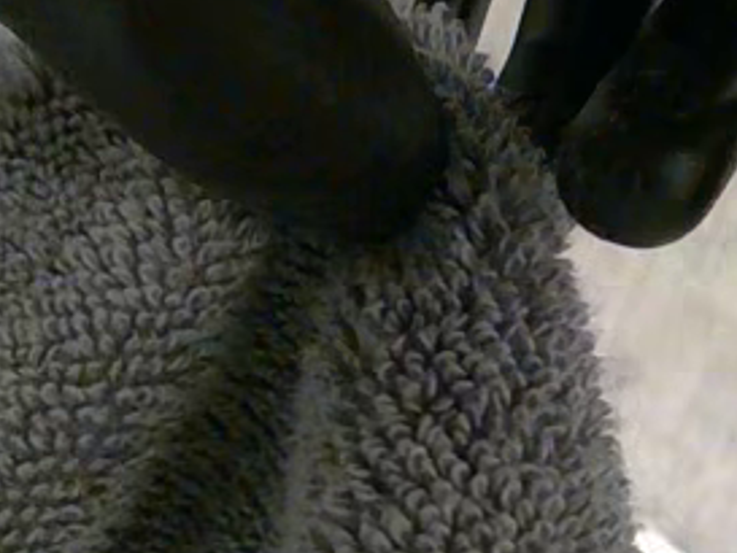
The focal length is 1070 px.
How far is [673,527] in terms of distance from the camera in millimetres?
660

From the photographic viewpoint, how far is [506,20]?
2.214 feet

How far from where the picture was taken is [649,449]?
0.661 meters

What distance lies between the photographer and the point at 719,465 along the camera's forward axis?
63.9 cm

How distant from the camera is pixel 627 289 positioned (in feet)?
2.141

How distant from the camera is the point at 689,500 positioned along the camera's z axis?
65.2 cm
